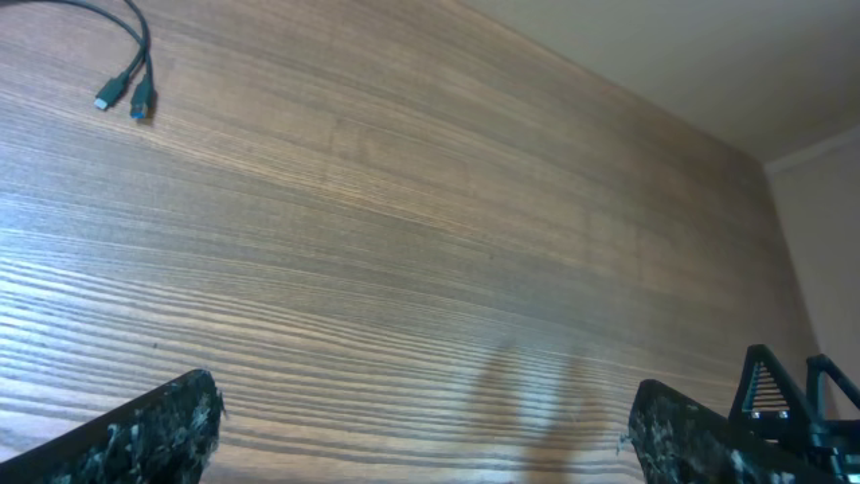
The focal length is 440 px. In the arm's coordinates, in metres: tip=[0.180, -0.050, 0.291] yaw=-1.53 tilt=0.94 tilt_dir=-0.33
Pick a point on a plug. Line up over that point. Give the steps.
Plug: at (144, 93)
Spot straight below the gripper: (259, 416)
Error right in the image ≈ -0.139 m
Error up in the image ≈ 0.265 m
Image right, in the arm's axes = (cos(yaw), sin(yaw)) = (cos(-1.53), sin(-1.53)) = (0.041, -0.999)
Image up, in the arm's axes = (-sin(yaw), cos(yaw)) = (0.999, 0.041)
Move = error right × image right + error up × image up = -0.139 × (0.041, -0.999) + 0.265 × (0.999, 0.041) = (0.259, 0.150) m
New position = tip + move = (0.180, -0.050) + (0.259, 0.150) = (0.439, 0.100) m
Length of the move = √(0.259² + 0.150²) = 0.299 m
Lined up before moving (within 0.02 m)? 0.299 ≥ 0.02, so no
